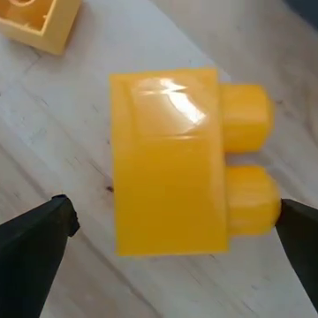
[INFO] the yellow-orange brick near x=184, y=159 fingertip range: 0.024 m
